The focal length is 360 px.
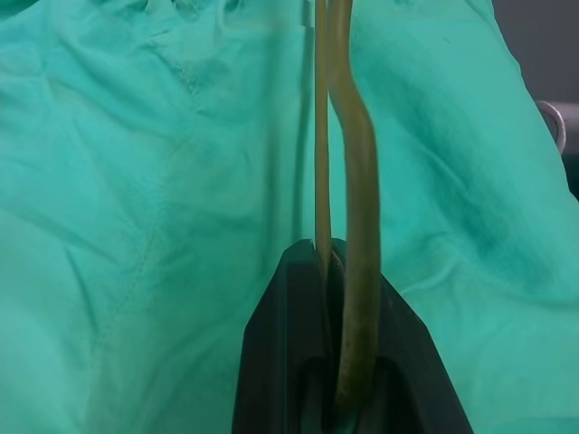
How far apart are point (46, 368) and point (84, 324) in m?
0.018

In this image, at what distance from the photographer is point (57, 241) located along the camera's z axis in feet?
0.432

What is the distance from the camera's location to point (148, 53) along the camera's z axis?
16.3 centimetres

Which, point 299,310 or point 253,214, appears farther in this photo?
point 253,214

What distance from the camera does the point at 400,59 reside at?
139 mm

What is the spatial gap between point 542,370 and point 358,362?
7.7 centimetres

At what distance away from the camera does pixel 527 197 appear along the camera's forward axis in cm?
11.6

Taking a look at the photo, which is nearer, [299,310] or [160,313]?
[299,310]

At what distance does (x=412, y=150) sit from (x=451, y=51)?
0.043 meters

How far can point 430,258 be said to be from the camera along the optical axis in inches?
4.62

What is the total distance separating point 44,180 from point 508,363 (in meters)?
0.175

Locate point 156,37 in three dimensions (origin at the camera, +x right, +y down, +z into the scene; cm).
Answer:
(-6.2, -8.5, 16.6)

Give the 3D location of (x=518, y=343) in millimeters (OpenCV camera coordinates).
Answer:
(68, 37, 104)

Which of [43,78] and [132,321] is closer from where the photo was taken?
[132,321]

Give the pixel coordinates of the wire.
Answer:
[361, 227]

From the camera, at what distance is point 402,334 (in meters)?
0.062

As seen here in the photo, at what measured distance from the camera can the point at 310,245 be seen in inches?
3.40

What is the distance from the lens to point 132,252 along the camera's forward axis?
0.423 feet
